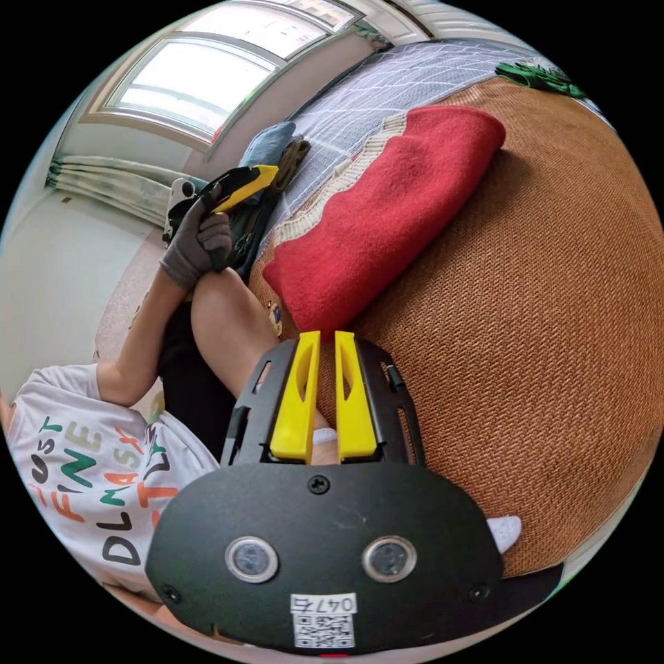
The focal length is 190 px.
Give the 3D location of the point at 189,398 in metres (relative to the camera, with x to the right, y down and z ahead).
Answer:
(-0.262, 0.108, 0.285)

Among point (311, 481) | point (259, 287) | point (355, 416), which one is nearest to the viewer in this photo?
point (311, 481)

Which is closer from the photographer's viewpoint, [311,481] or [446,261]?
[311,481]

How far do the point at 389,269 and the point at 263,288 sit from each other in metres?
0.351

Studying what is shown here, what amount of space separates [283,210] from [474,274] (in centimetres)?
51.8

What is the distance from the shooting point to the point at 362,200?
0.232 meters

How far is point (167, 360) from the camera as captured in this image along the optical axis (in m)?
0.290

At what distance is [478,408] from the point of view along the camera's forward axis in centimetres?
13.2

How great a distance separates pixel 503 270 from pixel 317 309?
0.661ft

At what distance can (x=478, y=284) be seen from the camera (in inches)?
5.90

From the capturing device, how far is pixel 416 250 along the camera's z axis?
0.187 meters

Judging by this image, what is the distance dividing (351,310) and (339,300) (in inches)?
0.66

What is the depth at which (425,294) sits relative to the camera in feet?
0.605

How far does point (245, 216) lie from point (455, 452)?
0.766m

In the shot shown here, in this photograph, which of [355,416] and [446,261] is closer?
[355,416]

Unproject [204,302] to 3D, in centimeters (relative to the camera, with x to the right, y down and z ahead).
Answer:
(-21.5, -6.0, 27.6)

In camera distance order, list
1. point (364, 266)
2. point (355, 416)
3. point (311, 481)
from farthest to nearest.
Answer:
1. point (364, 266)
2. point (355, 416)
3. point (311, 481)

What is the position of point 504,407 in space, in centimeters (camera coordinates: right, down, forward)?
(13.9, 5.6, 11.7)

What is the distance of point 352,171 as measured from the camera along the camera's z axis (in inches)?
10.70

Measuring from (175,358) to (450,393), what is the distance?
0.430 meters

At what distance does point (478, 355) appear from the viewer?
14.1 centimetres

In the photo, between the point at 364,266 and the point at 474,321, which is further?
the point at 364,266

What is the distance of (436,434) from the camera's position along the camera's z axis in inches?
5.95
